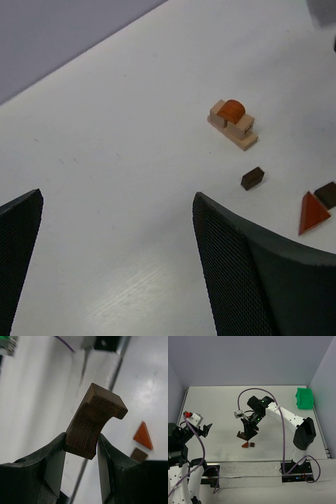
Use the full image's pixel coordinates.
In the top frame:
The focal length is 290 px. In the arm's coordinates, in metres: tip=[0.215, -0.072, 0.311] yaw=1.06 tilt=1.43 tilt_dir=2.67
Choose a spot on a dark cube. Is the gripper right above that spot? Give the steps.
Dark cube: at (252, 178)
Where the gripper would land: (174, 285)
Gap right in the image ≈ 0.128 m
Gap up in the image ≈ 0.140 m
Image right, in the arm's axes = (cos(yaw), sin(yaw)) = (cos(1.06), sin(1.06)) = (0.489, 0.872)
Image up, in the arm's axes = (-sin(yaw), cos(yaw)) = (-0.872, 0.489)
Move = gap right × image right + gap up × image up = 0.128 × (0.489, 0.872) + 0.140 × (-0.872, 0.489) = (-0.059, 0.180) m
New position = tip + move = (0.215, -0.072) + (-0.059, 0.180) = (0.156, 0.108) m
Distance to move = √((-0.059)² + 0.180²) = 0.189 m
Lined up (within 0.02 m)? 0.189 ≥ 0.02, so no
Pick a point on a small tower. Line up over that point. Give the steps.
Small tower: at (232, 122)
Where the gripper would land: (174, 285)
Gap right in the image ≈ 0.113 m
Gap up in the image ≈ 0.231 m
Image right, in the arm's axes = (cos(yaw), sin(yaw)) = (cos(1.06), sin(1.06)) = (0.489, 0.872)
Image up, in the arm's axes = (-sin(yaw), cos(yaw)) = (-0.872, 0.489)
Move = gap right × image right + gap up × image up = 0.113 × (0.489, 0.872) + 0.231 × (-0.872, 0.489) = (-0.146, 0.211) m
New position = tip + move = (0.215, -0.072) + (-0.146, 0.211) = (0.069, 0.139) m
Distance to move = √((-0.146)² + 0.211²) = 0.257 m
Already lined up (within 0.02 m)? 0.257 ≥ 0.02, so no
